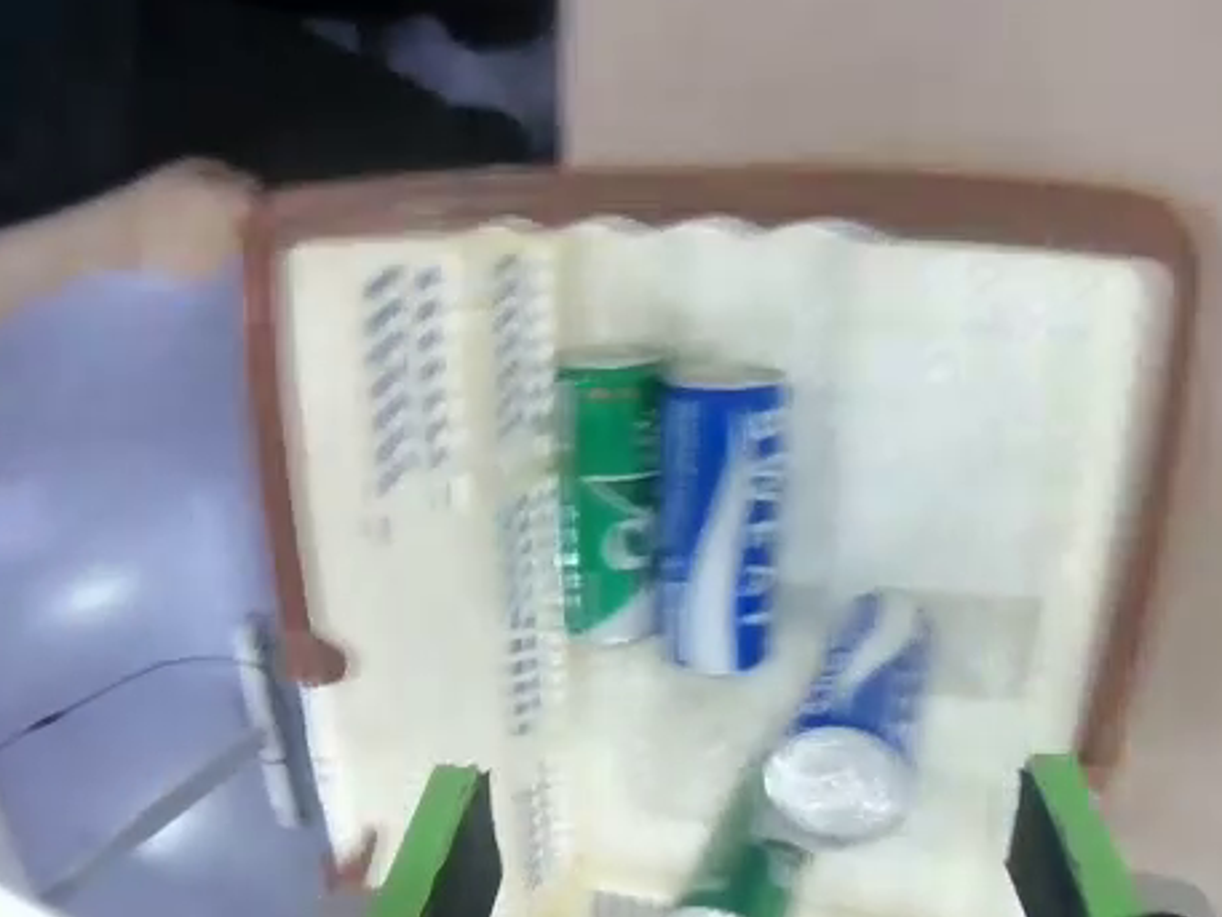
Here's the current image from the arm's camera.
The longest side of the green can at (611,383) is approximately 13.1 cm.
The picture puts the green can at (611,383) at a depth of 39.0 cm.
